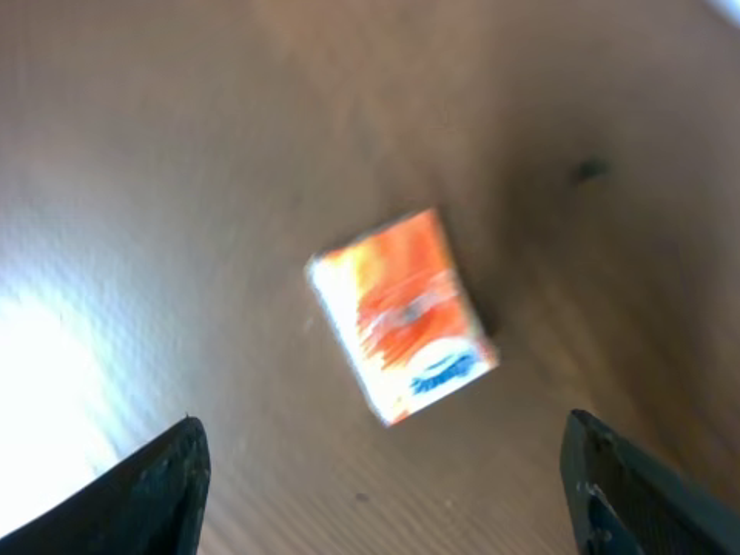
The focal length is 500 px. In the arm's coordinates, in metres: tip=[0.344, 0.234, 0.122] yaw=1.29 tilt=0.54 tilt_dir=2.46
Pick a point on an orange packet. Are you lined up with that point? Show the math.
Orange packet: at (386, 284)
Going straight down, the gripper lands at: (309, 373)
Error right in the image ≈ 0.028 m
Error up in the image ≈ 0.038 m
Image right, in the arm's axes = (cos(yaw), sin(yaw)) = (cos(1.29), sin(1.29)) = (0.277, 0.961)
Image up, in the arm's axes = (-sin(yaw), cos(yaw)) = (-0.961, 0.277)
Move = error right × image right + error up × image up = 0.028 × (0.277, 0.961) + 0.038 × (-0.961, 0.277) = (-0.029, 0.037) m
New position = tip + move = (0.344, 0.234) + (-0.029, 0.037) = (0.315, 0.271) m
Length of the move = √((-0.029)² + 0.037²) = 0.047 m
Lined up (within 0.02 m)? 0.047 ≥ 0.02, so no
